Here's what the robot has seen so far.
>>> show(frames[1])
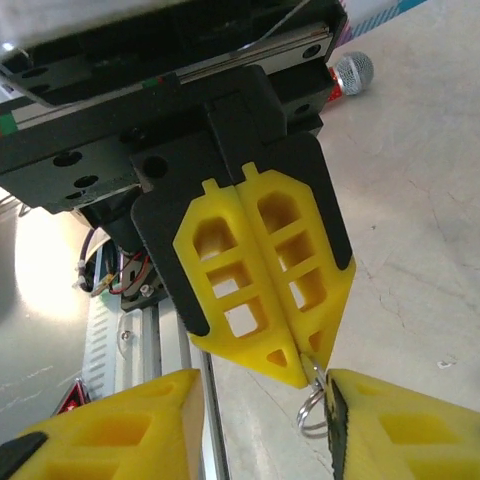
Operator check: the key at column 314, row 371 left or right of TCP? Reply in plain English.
To bring the tool in line with the key at column 314, row 371, nudge it right.
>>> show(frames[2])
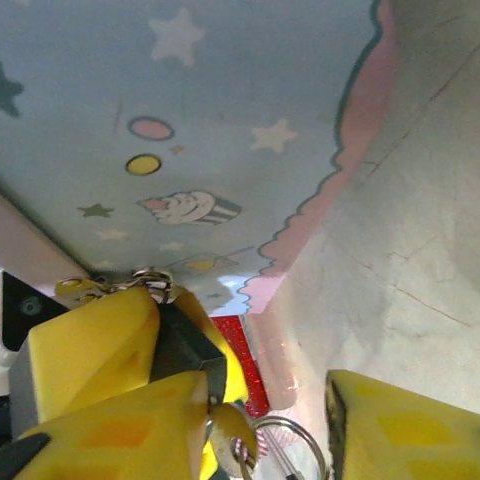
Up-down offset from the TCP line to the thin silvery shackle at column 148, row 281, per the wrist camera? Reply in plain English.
Looking through the wrist camera, the vertical separation between the gripper's forward line and the thin silvery shackle at column 148, row 281 is 0.9 cm up.
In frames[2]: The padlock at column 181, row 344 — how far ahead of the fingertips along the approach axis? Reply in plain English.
The fingertips would come level with the padlock at column 181, row 344 after a forward move of 0.9 cm.
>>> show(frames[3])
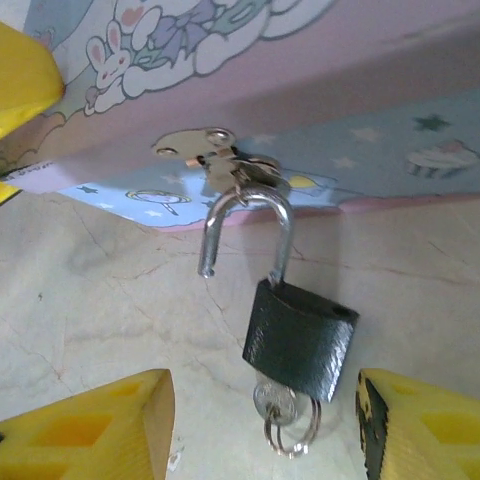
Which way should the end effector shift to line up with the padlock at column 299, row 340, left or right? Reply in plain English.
Relative to the end effector, the padlock at column 299, row 340 falls on the right.
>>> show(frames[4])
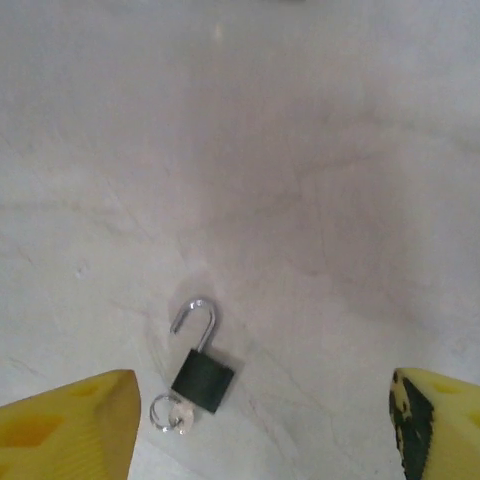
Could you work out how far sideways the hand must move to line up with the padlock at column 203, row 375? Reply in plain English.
Laterally, the padlock at column 203, row 375 lies away from the gripper tips by 3.5 cm to the left.
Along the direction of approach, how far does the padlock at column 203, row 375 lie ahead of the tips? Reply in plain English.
The approach-axis offset between the TCP and the padlock at column 203, row 375 is 11.2 cm.
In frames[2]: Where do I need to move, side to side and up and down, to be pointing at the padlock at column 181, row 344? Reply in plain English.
To aim the arm at the padlock at column 181, row 344, jog it 2.0 cm to the left and 0.6 cm up.
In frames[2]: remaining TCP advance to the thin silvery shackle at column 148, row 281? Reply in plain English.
Counting only the direction the gripper points, the thin silvery shackle at column 148, row 281 is ahead of the jaw tips by 3.4 cm.
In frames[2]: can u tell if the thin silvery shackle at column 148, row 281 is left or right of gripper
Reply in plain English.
To grasp the thin silvery shackle at column 148, row 281, the jaws have to slide left.
